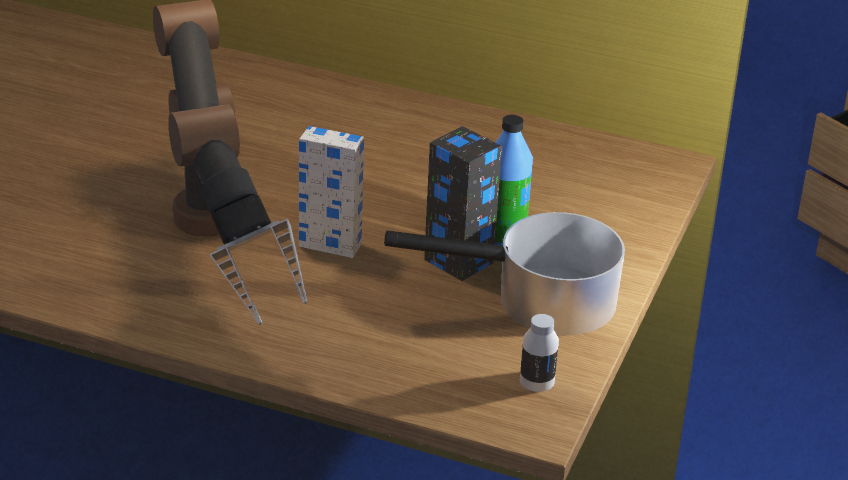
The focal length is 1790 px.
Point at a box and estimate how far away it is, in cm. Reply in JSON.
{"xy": [330, 191], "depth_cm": 257.3}
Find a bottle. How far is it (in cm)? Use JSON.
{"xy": [539, 354], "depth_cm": 234.8}
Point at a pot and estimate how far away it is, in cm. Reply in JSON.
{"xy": [550, 256], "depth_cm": 261.1}
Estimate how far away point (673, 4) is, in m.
2.80
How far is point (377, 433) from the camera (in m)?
3.50
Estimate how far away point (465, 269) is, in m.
2.58
